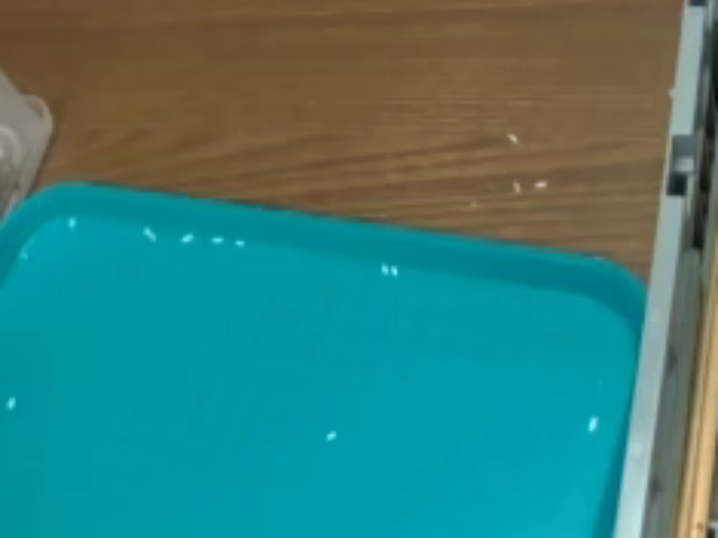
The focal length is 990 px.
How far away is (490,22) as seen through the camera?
1.963 ft

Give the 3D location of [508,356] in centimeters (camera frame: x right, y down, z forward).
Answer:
(7.4, 4.3, 48.4)

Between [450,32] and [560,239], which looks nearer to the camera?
[560,239]

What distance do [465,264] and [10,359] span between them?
0.910 feet

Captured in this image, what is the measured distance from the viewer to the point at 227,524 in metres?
0.487

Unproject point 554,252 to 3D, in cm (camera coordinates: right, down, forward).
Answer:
(10.0, -0.8, 50.8)

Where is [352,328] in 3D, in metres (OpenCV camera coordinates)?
(-0.003, 0.032, 0.521)

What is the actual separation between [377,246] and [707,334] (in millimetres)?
179

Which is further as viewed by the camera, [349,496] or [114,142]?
[114,142]

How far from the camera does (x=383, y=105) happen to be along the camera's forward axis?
0.595 metres

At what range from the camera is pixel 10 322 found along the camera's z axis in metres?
0.602

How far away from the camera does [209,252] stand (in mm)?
579

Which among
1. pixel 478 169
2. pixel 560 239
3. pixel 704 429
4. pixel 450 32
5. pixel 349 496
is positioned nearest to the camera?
pixel 704 429

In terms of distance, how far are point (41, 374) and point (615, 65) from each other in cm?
36.8

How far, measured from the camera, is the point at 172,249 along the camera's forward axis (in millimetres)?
589

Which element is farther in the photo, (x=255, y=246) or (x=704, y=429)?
(x=255, y=246)

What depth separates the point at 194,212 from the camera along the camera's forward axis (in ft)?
1.917

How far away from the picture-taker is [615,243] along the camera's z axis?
499 mm

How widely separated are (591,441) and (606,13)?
259 millimetres

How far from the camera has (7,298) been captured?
613 mm

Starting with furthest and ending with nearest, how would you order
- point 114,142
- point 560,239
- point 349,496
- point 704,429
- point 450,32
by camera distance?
1. point 114,142
2. point 450,32
3. point 560,239
4. point 349,496
5. point 704,429

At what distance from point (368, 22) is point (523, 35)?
10.2 cm

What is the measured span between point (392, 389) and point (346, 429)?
0.030 metres
